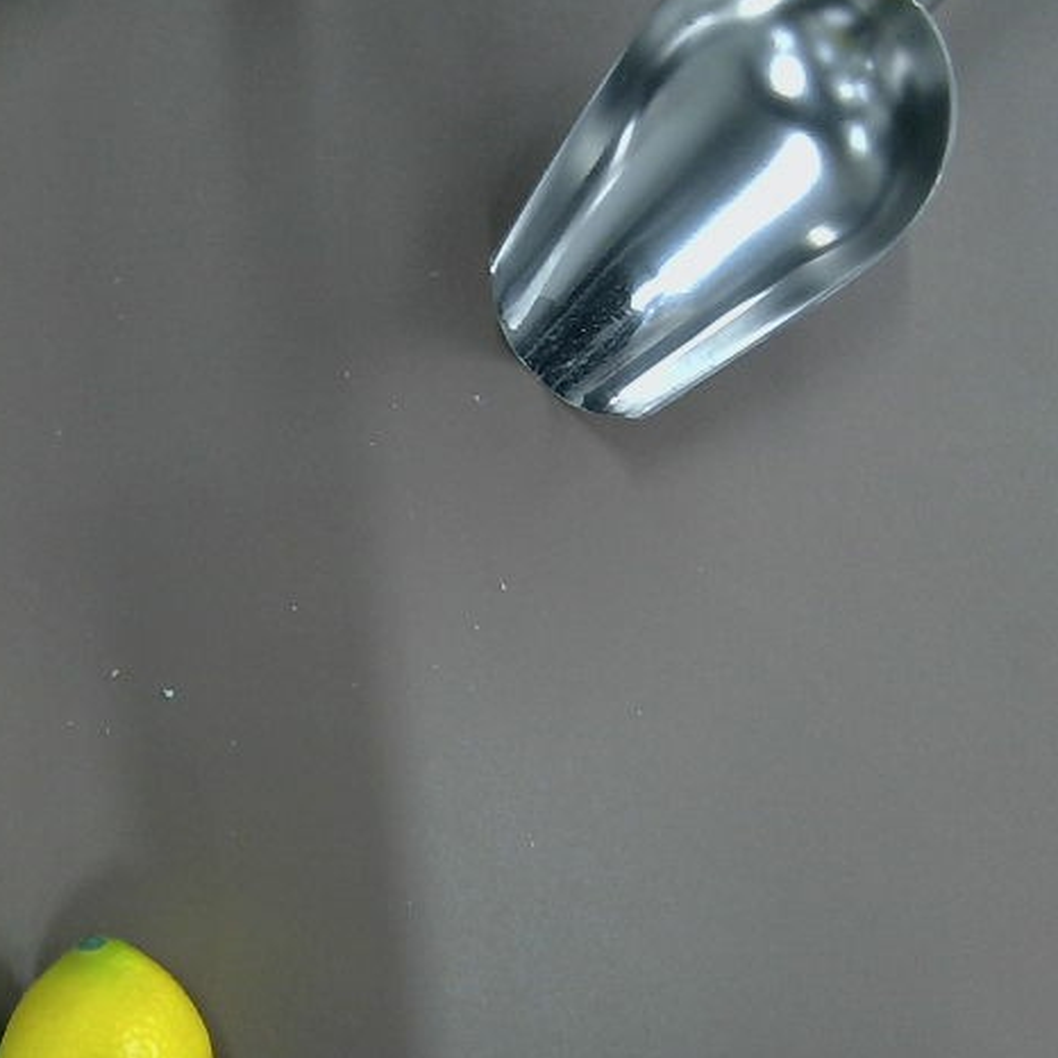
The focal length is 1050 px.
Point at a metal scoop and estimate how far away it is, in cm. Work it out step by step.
Position in the image: (763, 139)
Edges: (610, 75), (866, 267)
Apparent span = √((866 − 610)² + (267 − 75)²) = 320 px
True span ≈ 9.5 cm
Depth = focal length × true span ÷ apparent span = 1050 × 9.5 ÷ 320 = 31.2 cm
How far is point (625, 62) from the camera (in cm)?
30.9
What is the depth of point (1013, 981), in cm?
35.0
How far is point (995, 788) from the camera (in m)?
0.347
